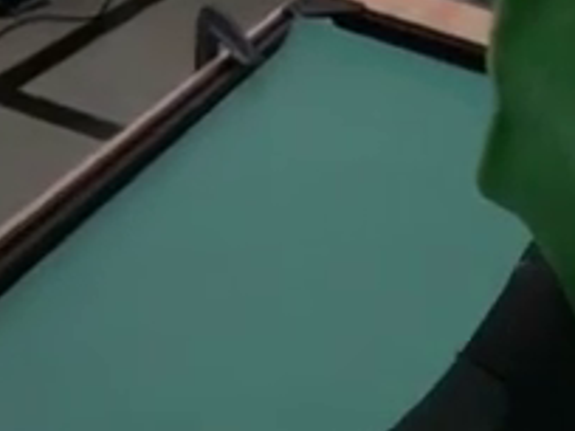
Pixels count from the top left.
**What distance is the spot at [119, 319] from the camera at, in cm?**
Estimated at 58.8 centimeters.

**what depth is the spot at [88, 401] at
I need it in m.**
I'd estimate 0.542 meters.

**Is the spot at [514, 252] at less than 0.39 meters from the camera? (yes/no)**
No

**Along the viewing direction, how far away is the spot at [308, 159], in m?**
Around 0.718 meters.

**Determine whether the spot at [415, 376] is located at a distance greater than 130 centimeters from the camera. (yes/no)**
No

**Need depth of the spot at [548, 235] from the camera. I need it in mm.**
About 87 millimeters.

